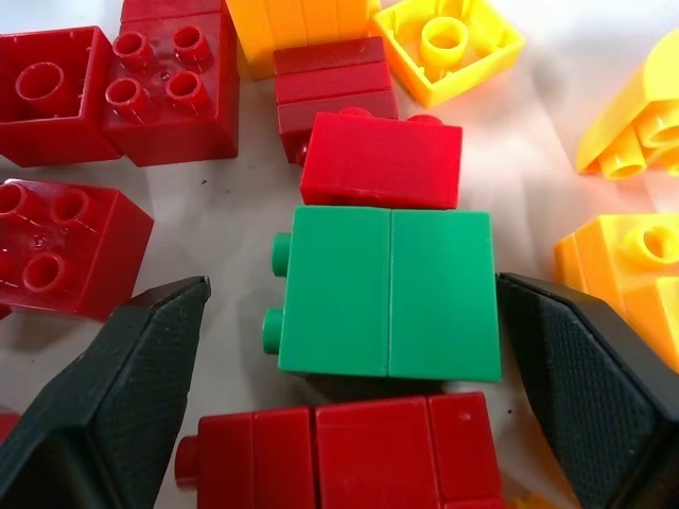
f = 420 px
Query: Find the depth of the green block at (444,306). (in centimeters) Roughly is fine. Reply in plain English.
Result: Relative to the camera, the green block at (444,306) sits at a depth of 8 cm.
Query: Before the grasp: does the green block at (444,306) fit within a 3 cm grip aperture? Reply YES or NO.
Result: YES
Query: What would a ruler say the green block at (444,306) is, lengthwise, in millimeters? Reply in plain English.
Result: At its longest, the green block at (444,306) measures roughly 33 mm.
